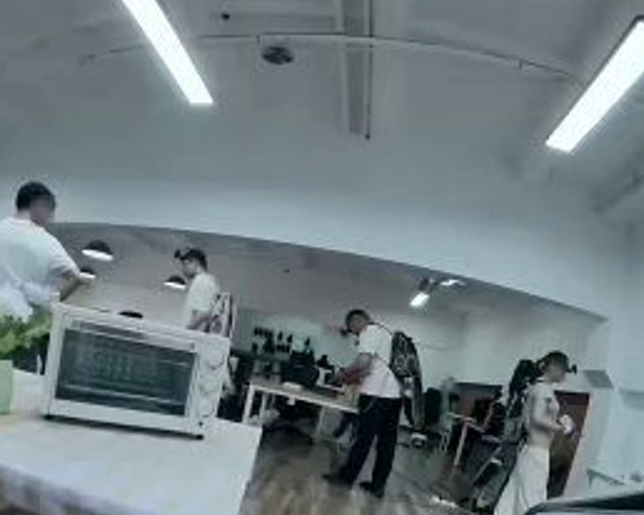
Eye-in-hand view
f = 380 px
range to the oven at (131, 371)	2.8 ft
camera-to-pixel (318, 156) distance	15.6 ft
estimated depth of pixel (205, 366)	3.1 ft
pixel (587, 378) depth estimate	13.9 ft
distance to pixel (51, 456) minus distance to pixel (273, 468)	-9.3 ft
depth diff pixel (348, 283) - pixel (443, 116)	4.5 ft
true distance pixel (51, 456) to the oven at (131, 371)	1.2 ft
